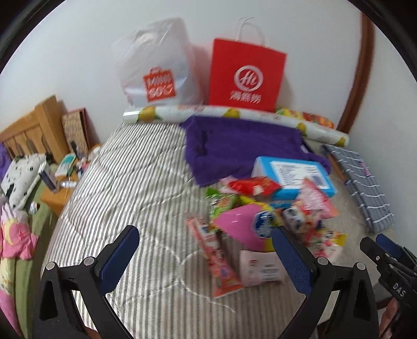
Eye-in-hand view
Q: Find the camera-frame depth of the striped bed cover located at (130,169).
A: 31.1 cm
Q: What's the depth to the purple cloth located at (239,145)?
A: 39.3 cm
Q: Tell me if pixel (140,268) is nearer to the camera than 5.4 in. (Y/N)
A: N
